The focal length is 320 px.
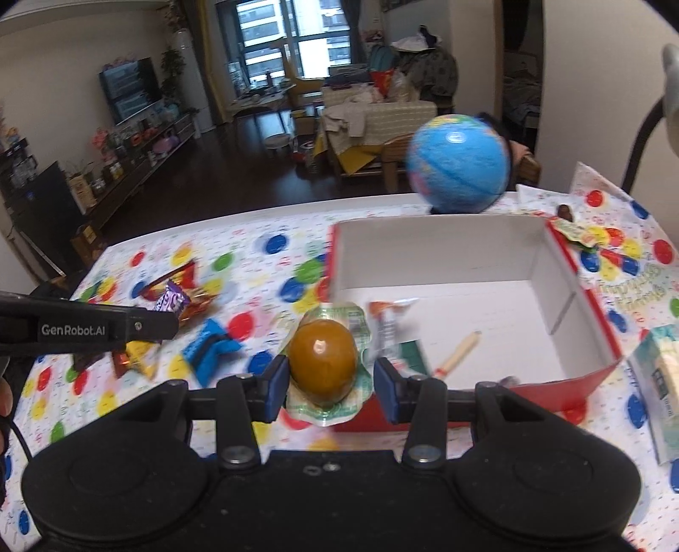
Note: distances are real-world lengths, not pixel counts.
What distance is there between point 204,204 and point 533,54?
16.244 ft

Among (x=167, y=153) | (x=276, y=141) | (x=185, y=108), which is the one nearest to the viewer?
(x=276, y=141)

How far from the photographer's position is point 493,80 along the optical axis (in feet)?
4.951

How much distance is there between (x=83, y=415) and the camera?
33.3cm

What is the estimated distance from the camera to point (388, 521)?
0.040 metres

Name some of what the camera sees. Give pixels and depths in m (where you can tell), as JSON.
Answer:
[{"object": "small packet", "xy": [384, 319], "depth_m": 0.314}, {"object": "pale green packet", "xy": [662, 378]}, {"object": "stick snack", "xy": [456, 350], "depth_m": 0.345}, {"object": "clear wrapper", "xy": [323, 361]}]

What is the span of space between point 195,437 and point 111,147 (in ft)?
11.056

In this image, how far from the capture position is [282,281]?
1.532 feet

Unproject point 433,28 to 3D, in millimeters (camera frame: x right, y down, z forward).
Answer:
(679, -1779, 1524)

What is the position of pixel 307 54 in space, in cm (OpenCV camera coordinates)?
(-38.0, -343.5, 369.0)

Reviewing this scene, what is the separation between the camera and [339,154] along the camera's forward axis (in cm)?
189.2

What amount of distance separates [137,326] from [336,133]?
6.234 ft

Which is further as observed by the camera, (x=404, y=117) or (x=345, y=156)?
(x=345, y=156)

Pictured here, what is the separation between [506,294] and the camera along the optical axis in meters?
0.388

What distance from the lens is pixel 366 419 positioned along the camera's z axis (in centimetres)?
26.4

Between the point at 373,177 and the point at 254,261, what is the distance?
1789 mm

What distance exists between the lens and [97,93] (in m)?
2.128

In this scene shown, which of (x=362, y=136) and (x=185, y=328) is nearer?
(x=185, y=328)
